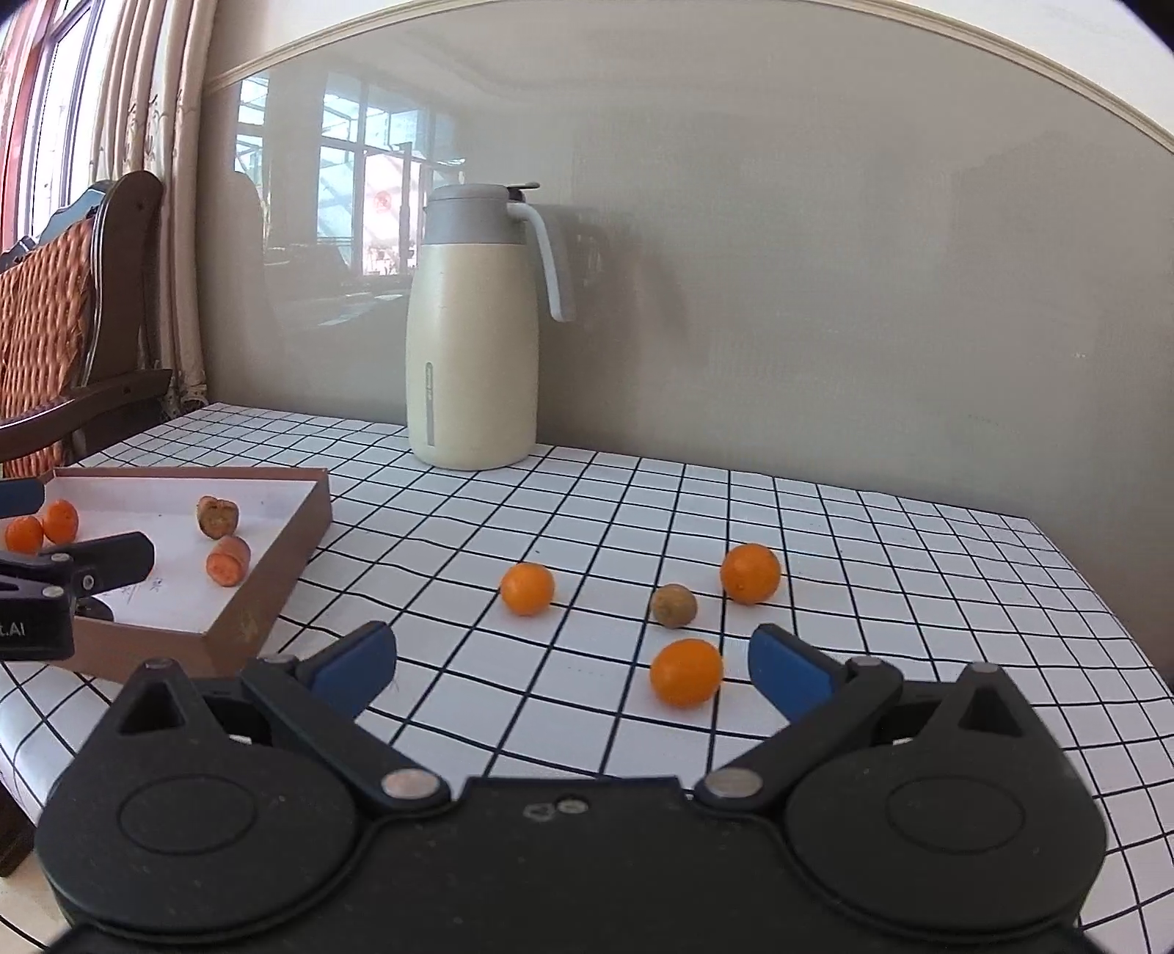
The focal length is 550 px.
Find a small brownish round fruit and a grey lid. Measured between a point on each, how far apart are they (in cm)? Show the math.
Small brownish round fruit: at (673, 605), depth ~ 30.9 cm
Grey lid: at (465, 220), depth ~ 43.8 cm
Difference in the image plane ~ 34.6 cm
Depth difference = 43.8 - 30.9 = 12.9 cm
Total distance = sqrt(difference in the image plane**2 + depth difference**2) = sqrt(34.6**2 + 12.9**2) = 36.9 cm
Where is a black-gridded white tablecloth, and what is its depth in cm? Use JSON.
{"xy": [880, 558], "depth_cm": 40.0}
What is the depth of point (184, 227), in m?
0.626
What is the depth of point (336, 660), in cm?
9.6
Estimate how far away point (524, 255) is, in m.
0.475
